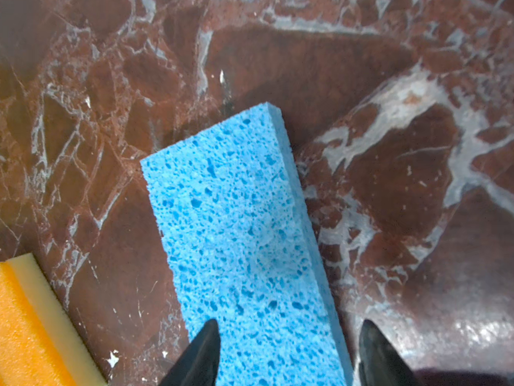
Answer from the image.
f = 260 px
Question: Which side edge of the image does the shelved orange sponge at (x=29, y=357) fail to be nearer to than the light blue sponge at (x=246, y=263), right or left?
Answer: right

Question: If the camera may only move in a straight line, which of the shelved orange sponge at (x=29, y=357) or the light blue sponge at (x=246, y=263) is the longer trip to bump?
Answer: the shelved orange sponge

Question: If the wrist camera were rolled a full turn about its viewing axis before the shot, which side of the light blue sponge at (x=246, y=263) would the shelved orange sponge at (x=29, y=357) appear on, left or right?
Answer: left

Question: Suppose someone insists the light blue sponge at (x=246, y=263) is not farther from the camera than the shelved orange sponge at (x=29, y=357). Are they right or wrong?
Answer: right

